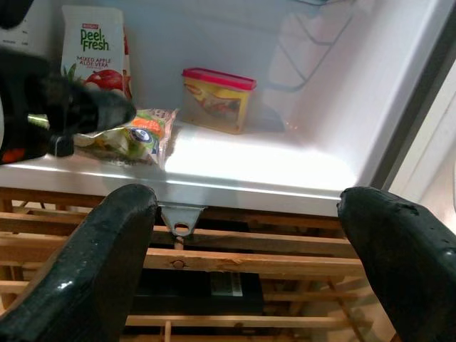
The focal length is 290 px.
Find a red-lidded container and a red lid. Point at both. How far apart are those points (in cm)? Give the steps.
Red-lidded container: at (216, 95), depth ≈ 38.0 cm
Red lid: at (217, 78), depth ≈ 37.1 cm
Offset across the image ≈ 2.1 cm
Depth offset = 38.0 − 37.1 = 0.9 cm
Total distance = √(offset across the image² + depth offset²) = √(2.1² + 0.9²) = 2.3 cm
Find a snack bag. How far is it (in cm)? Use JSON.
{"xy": [95, 60], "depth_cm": 34.1}
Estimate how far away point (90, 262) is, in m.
0.06
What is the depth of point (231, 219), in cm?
29.1
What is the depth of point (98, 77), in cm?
34.3
